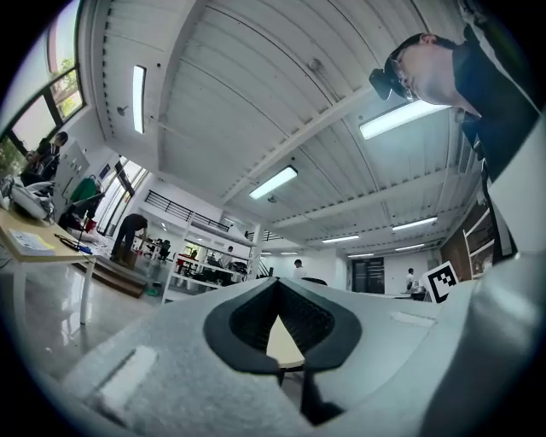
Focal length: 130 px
Measured from the camera, the spot at 308,129 is 1.36 m away.
Given the spot at 221,171 and the spot at 371,166, the farther one from the lens is the spot at 221,171.
The 3D distance between the spot at 275,119 and the spot at 275,263 comes to 6.36 m.
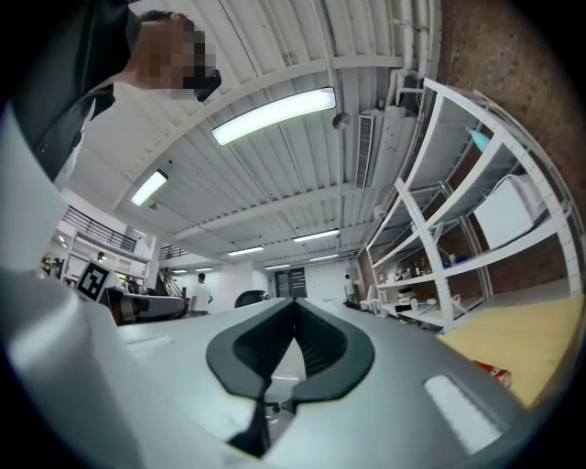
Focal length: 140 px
Measured from the camera, the spot at 264,280 is 5.81 m away.
Given the spot at 405,282 and the spot at 339,151, the farther one from the lens is the spot at 339,151.
The 3D distance between the spot at 186,168 and the spot at 393,240 comes to 4.03 m.
